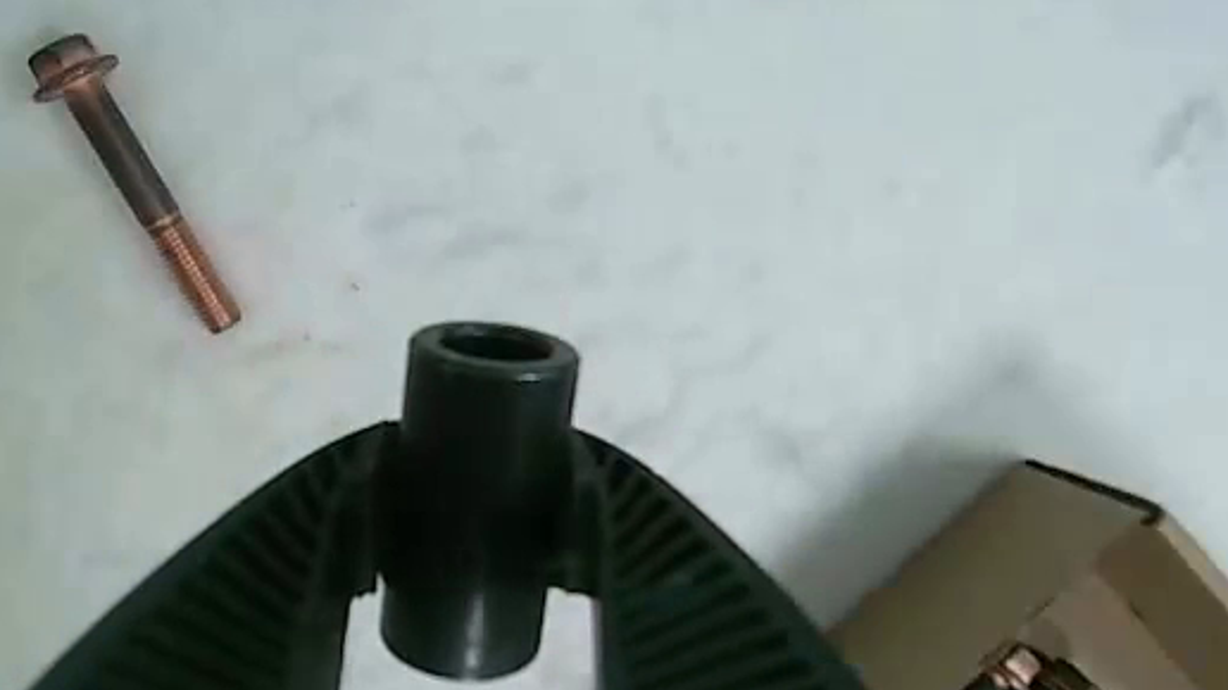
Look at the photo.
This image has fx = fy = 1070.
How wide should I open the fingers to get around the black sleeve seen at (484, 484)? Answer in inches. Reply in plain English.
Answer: Maybe 0.9 in.
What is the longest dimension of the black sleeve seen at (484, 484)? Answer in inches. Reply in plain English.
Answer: It measures roughly 1.6 in.
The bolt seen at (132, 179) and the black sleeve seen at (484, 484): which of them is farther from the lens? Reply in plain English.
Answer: I'd go with the bolt.
